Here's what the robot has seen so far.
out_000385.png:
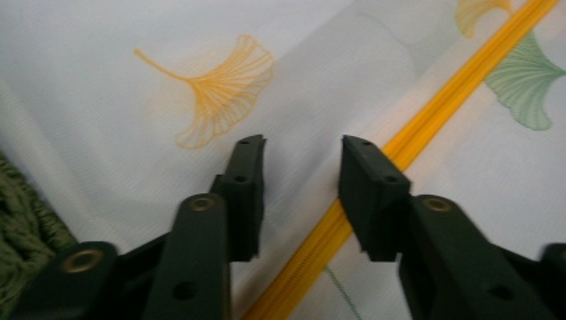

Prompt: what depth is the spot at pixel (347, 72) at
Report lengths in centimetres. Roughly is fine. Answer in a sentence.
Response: The spot at pixel (347, 72) sits about 13 centimetres away.

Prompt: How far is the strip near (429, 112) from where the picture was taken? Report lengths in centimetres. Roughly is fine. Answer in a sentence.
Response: It's roughly 12 centimetres from the lens.

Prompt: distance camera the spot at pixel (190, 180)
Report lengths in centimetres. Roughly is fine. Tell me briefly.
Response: Close to 11 centimetres.

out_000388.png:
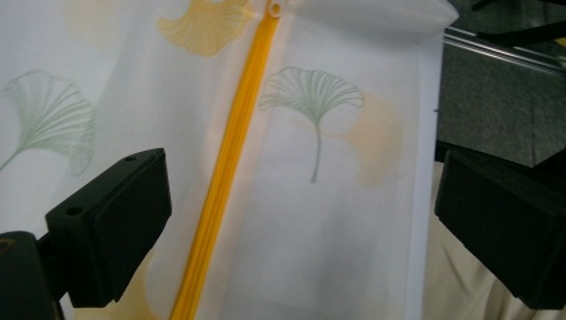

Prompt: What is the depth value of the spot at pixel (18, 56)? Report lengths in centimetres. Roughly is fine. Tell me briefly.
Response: Looks like 16 centimetres.

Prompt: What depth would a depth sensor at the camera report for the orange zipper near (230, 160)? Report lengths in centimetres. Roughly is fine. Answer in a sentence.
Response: I'd estimate 15 centimetres.

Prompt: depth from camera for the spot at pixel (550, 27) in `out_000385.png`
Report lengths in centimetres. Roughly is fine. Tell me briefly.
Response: 14 centimetres, roughly.

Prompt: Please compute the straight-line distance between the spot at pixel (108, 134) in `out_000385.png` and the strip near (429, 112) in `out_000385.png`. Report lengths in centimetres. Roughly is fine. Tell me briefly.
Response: Roughly 13 centimetres.

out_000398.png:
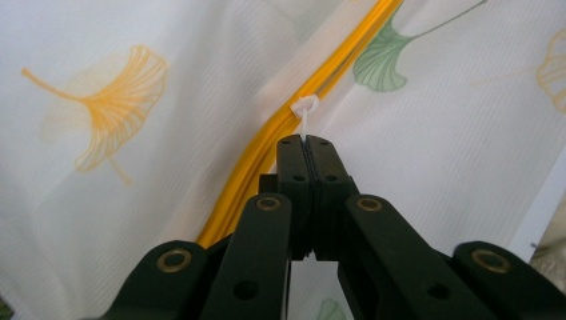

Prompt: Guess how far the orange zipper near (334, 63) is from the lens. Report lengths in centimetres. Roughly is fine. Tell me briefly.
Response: Looks like 13 centimetres.

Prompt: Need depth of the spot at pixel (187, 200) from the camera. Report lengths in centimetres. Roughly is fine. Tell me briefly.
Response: Depth: 11 centimetres.

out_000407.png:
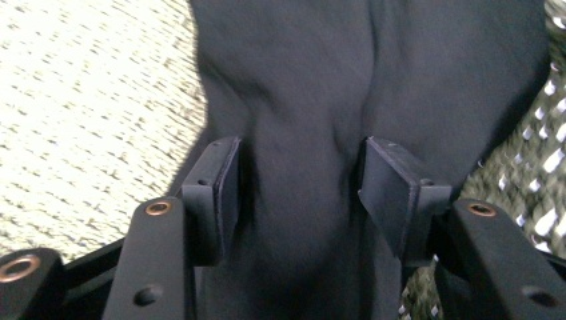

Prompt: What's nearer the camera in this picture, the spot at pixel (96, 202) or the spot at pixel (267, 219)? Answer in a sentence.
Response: I'd say the spot at pixel (267, 219).

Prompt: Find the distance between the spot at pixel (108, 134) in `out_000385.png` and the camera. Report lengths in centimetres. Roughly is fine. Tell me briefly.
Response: About 12 centimetres.

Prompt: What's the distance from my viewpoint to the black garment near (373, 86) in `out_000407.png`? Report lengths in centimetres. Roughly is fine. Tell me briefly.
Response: 14 centimetres from the camera.

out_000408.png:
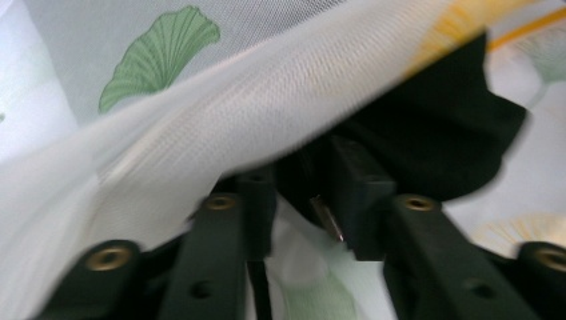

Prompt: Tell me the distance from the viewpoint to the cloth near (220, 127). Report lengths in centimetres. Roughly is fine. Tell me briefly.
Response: About 8 centimetres from the camera.

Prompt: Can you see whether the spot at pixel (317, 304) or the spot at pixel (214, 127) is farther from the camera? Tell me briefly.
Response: The spot at pixel (317, 304), I'd say.

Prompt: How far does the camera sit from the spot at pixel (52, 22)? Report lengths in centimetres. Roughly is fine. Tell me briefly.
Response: 15 centimetres, roughly.

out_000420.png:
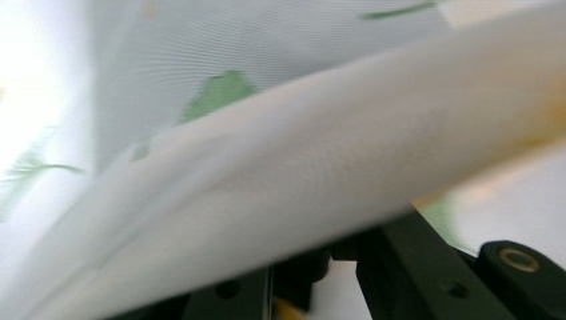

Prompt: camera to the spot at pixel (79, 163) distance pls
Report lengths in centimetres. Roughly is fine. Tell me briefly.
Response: Estimated at 16 centimetres.

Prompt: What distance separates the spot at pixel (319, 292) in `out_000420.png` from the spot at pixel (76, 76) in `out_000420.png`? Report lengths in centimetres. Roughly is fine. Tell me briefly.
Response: Approximately 19 centimetres.

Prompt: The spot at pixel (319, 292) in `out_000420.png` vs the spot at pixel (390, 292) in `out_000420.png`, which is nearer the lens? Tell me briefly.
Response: The spot at pixel (390, 292) in `out_000420.png`, I think.

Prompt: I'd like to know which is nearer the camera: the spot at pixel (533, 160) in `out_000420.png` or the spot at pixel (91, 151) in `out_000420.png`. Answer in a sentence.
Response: It's the spot at pixel (533, 160) in `out_000420.png`.

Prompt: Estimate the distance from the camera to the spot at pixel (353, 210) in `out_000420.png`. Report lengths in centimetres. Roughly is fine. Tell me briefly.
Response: Somewhere near 8 centimetres.

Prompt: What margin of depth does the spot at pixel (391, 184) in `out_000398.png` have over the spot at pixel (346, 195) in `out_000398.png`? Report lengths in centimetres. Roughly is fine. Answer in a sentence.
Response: The spot at pixel (391, 184) in `out_000398.png` is 4 centimetres farther back.

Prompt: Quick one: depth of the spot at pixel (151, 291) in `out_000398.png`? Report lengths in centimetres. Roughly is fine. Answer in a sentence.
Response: I'd estimate 5 centimetres.

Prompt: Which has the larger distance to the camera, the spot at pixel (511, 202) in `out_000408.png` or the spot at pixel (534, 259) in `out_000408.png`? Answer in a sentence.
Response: The spot at pixel (511, 202) in `out_000408.png` is further away.

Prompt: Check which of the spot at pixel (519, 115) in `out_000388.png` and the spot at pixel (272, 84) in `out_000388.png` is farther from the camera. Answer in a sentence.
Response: The spot at pixel (519, 115) in `out_000388.png` sits farther back.

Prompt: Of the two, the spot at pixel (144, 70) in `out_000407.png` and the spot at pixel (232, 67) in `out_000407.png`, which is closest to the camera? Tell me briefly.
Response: Looks like the spot at pixel (232, 67) in `out_000407.png`.

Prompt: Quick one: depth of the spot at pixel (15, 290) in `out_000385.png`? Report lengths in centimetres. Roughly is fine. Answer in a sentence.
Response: It's 7 centimetres away.

